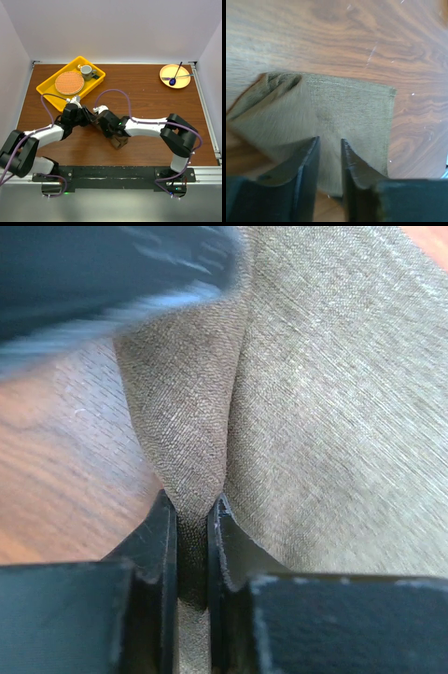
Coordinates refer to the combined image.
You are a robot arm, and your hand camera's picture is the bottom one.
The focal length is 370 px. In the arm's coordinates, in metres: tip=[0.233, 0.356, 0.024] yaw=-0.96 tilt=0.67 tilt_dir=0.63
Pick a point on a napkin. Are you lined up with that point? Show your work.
Napkin: at (340, 413)
Going straight down, the gripper lands at: (194, 499)
Error right in the image ≈ 0.061 m
Error up in the image ≈ 0.034 m
Image right, in the arm's axes = (cos(yaw), sin(yaw)) = (cos(-0.96), sin(-0.96)) = (0.574, -0.819)
Image up, in the arm's axes = (-sin(yaw), cos(yaw)) = (0.819, 0.574)
Move = error right × image right + error up × image up = 0.061 × (0.574, -0.819) + 0.034 × (0.819, 0.574) = (0.063, -0.030) m
Goal = tip + move = (0.233, 0.356) + (0.063, -0.030) = (0.296, 0.326) m
Length of the move = √(0.063² + (-0.030)²) = 0.070 m
Lined up (within 0.02 m)? 0.070 ≥ 0.02, so no
